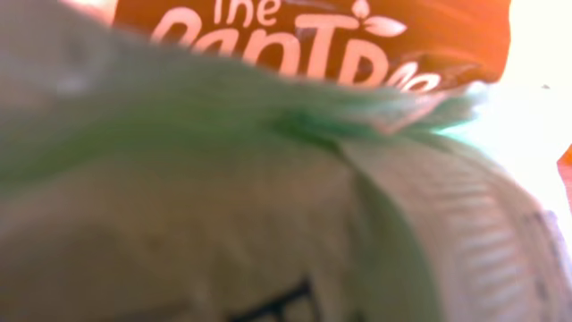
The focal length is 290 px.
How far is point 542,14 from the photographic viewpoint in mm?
169

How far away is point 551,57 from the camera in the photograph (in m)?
0.178

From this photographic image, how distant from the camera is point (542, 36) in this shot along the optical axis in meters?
0.173
